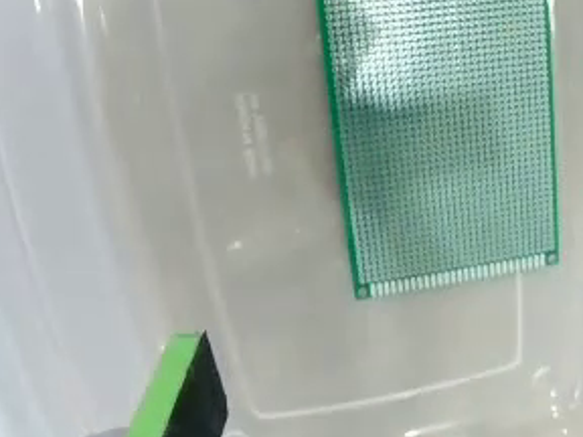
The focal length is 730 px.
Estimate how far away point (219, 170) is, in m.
0.25
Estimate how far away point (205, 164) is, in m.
0.25
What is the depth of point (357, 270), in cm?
26.5
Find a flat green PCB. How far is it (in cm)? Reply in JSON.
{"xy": [438, 126], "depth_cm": 25.7}
